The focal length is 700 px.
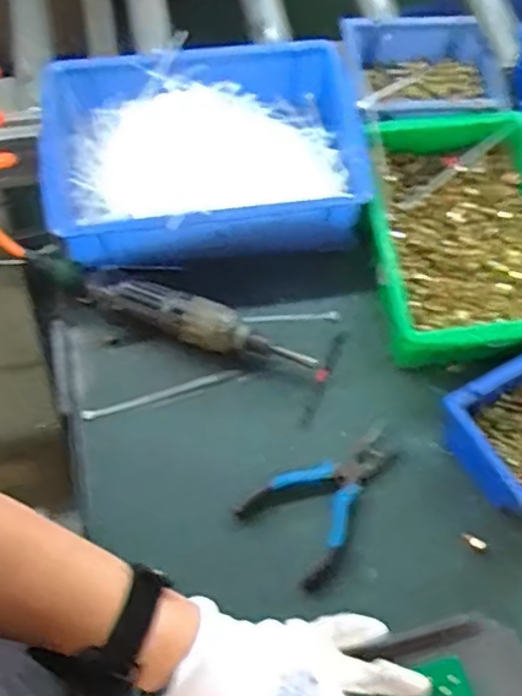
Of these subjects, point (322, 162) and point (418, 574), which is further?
point (322, 162)

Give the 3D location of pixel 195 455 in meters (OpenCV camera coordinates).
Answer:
(-0.058, 0.094, 0.611)

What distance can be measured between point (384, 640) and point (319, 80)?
548mm

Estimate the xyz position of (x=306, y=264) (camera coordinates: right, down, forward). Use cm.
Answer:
(4.5, -8.2, 69.0)

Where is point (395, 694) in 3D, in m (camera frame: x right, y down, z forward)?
(0.090, 0.231, 0.460)

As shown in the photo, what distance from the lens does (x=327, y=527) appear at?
57.8 cm

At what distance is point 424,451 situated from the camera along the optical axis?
2.032 feet

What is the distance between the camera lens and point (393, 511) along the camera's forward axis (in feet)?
1.935

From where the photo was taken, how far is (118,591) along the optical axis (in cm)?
38.7

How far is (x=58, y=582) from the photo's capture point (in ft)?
1.213

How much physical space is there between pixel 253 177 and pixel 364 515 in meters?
0.376

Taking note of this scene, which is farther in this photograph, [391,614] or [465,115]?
[465,115]

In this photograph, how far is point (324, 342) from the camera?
663 millimetres

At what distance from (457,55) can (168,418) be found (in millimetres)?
496

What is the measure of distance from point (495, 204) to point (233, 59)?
0.303m

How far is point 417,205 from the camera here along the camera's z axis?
0.708m

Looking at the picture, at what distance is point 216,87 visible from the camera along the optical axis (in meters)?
0.713

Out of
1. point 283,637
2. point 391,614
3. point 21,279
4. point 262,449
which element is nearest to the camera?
point 283,637

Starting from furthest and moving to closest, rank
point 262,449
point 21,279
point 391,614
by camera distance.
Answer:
point 21,279 > point 262,449 > point 391,614

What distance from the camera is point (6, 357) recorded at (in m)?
1.384

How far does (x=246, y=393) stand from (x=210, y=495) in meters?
0.100

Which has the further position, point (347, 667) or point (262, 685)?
point (347, 667)

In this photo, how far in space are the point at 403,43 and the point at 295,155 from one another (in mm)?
163
